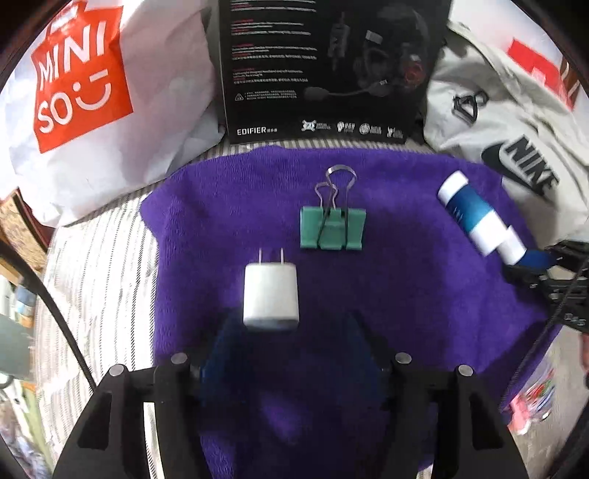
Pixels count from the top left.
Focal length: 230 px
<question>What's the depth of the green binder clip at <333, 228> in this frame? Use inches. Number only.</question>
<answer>5.5</answer>
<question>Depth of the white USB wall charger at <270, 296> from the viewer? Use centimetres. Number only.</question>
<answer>10.6</answer>
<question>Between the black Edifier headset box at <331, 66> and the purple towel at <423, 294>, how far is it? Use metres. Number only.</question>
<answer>0.200</answer>
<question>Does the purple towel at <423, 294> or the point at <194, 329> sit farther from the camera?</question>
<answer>purple towel at <423, 294></answer>
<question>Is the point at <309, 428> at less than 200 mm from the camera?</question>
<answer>Yes.</answer>
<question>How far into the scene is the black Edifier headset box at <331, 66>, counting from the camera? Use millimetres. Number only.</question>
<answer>144</answer>
